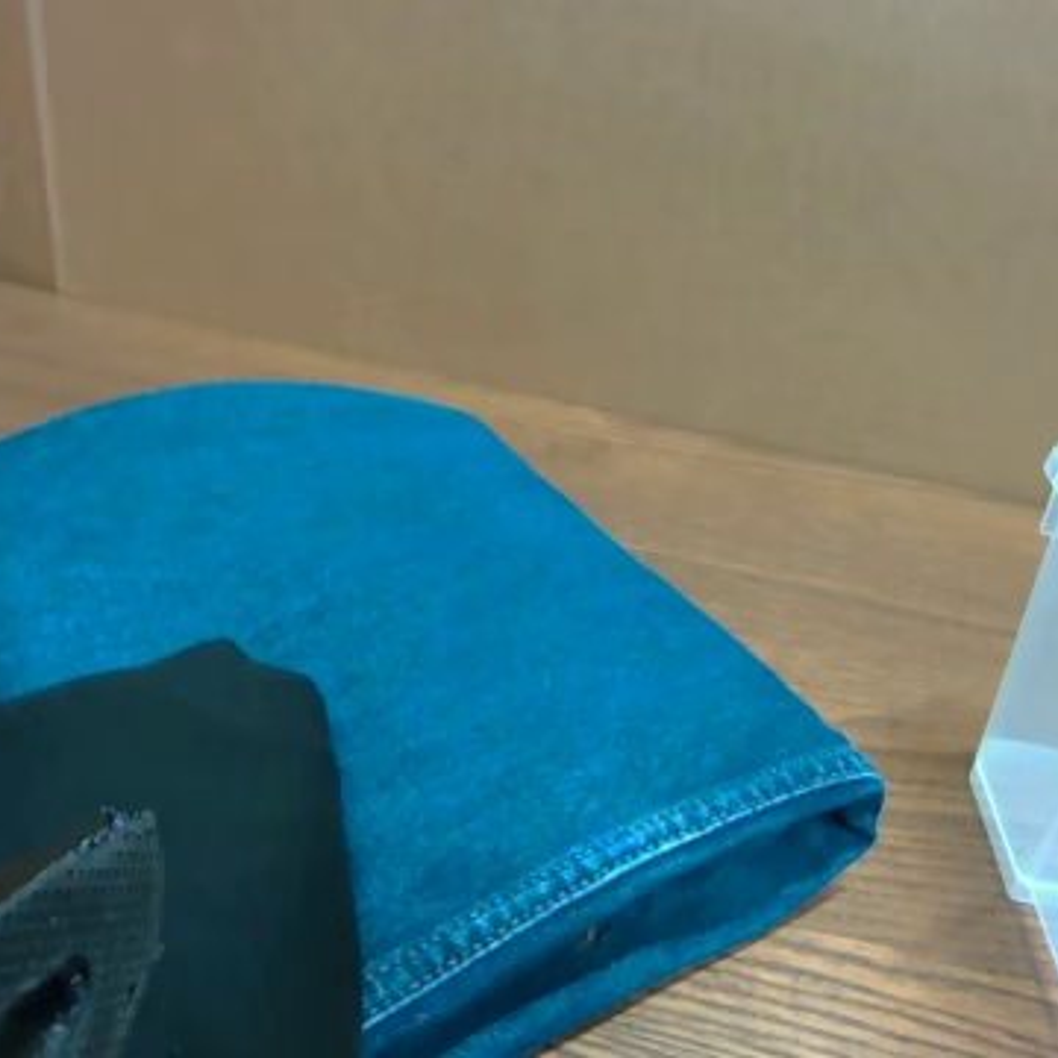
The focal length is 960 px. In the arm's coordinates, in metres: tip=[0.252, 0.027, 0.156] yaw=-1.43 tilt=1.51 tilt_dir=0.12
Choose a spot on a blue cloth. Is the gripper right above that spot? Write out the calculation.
Blue cloth: at (615, 803)
Spot straight below the gripper: below the picture
Error right in the picture ≈ 0.023 m
Error up in the picture ≈ 0.120 m
Picture right, in the arm's axes = (cos(yaw), sin(yaw)) = (cos(-1.43), sin(-1.43)) = (0.140, -0.990)
Picture up, in the arm's axes = (-sin(yaw), cos(yaw)) = (0.990, 0.140)
Move = error right * picture right + error up * picture up = 0.023 * (0.140, -0.990) + 0.120 * (0.990, 0.140) = (0.122, -0.006) m
Goal = tip + move = (0.252, 0.027) + (0.122, -0.006) = (0.374, 0.021) m
Length of the move = sqrt(0.122^2 + (-0.006)^2) = 0.122 m
Lined up (within 0.02 m)? 0.122 >= 0.02, so no
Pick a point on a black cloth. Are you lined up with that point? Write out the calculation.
Black cloth: at (183, 739)
Spot straight below the gripper: below the picture
Error right in the picture ≈ -0.080 m
Error up in the picture ≈ 0.092 m
Picture right, in the arm's axes = (cos(yaw), sin(yaw)) = (cos(-1.43), sin(-1.43)) = (0.140, -0.990)
Picture up, in the arm's axes = (-sin(yaw), cos(yaw)) = (0.990, 0.140)
Move = error right * picture right + error up * picture up = -0.080 * (0.140, -0.990) + 0.092 * (0.990, 0.140) = (0.080, 0.092) m
Goal = tip + move = (0.252, 0.027) + (0.080, 0.092) = (0.332, 0.119) m
Length of the move = sqrt(0.080^2 + 0.092^2) = 0.122 m
Lined up (within 0.02 m)? 0.122 >= 0.02, so no
